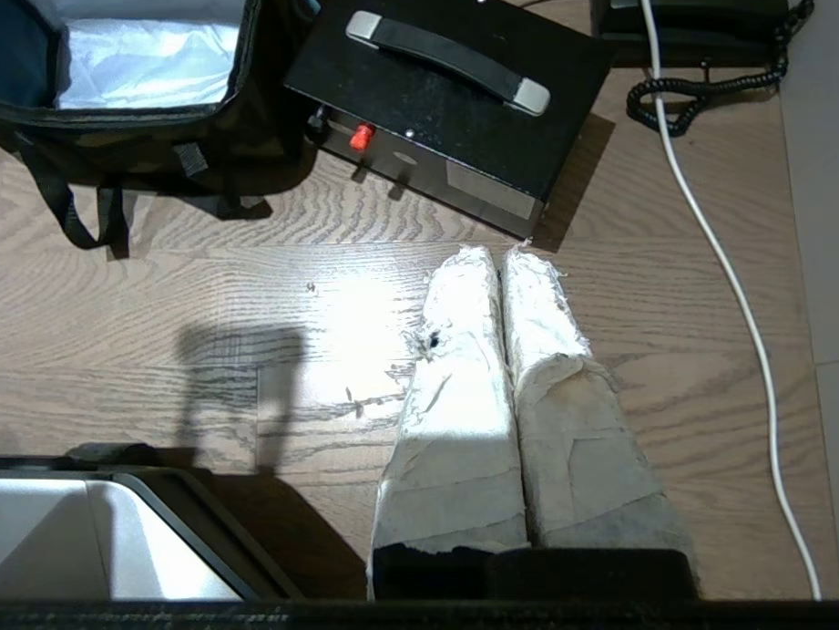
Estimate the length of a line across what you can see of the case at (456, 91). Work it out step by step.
True size ≈ 27.4 cm
Endpoints: (314, 25), (572, 145)
Size in pixels = √((572 − 314)² + (145 − 25)²) = 285 px
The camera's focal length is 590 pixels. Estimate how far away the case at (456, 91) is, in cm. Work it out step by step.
Distance = focal length × true size / size in pixels = 590 × 27.4 / 285 = 56.7 cm
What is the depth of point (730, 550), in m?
0.617
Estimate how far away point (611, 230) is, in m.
0.671
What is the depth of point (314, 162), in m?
0.694
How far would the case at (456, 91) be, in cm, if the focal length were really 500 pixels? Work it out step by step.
Distance = focal length × true size / size in pixels = 500 × 27.4 / 285 = 48.1 cm
